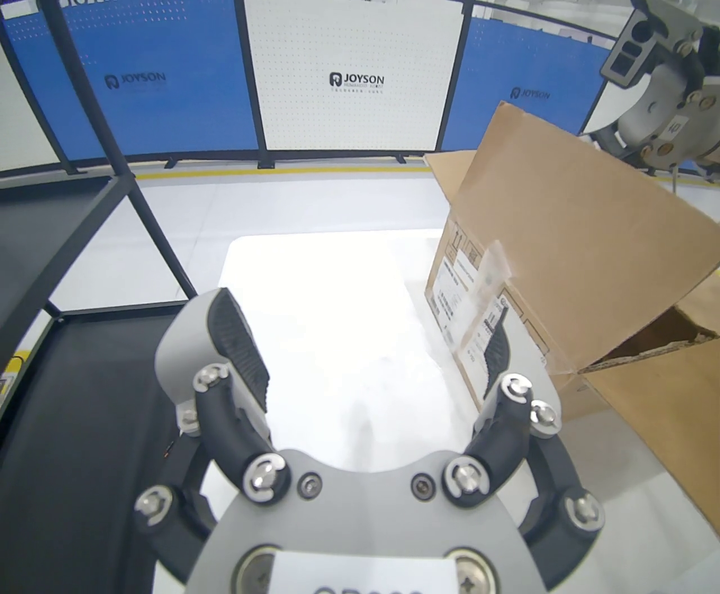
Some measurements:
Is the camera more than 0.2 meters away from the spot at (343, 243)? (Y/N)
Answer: Y
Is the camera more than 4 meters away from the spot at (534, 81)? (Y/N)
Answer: N
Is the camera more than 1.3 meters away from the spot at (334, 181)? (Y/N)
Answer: Y
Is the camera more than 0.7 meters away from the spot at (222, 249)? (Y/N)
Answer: Y
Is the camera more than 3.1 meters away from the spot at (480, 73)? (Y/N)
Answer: N
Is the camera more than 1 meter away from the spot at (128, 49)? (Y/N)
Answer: Y
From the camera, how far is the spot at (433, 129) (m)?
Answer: 2.33 meters
